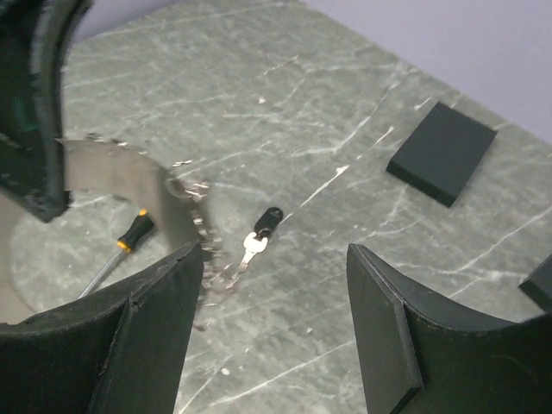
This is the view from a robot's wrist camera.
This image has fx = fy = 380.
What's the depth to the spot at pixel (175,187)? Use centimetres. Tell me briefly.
Depth: 21.6 cm.
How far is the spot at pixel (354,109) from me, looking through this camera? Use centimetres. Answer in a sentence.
The depth is 59.1 cm.
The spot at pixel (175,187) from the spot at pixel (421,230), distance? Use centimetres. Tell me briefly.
Best guess: 35.5 cm.
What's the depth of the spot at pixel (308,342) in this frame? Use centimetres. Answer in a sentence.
I'd estimate 39.1 cm.
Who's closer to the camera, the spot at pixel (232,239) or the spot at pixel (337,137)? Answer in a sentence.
The spot at pixel (232,239) is closer to the camera.
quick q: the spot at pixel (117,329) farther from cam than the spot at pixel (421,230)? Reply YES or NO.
NO
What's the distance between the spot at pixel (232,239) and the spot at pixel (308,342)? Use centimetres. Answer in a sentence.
That's roughly 14.9 cm.
